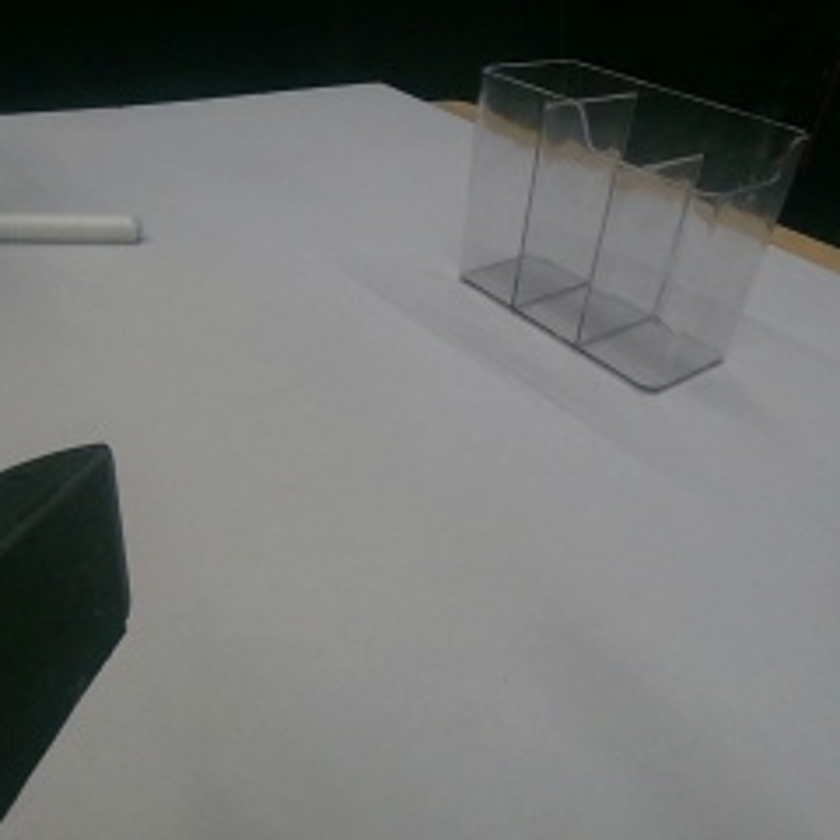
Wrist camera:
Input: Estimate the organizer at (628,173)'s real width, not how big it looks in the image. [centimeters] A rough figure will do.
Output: 13
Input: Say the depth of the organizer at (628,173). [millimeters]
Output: 288
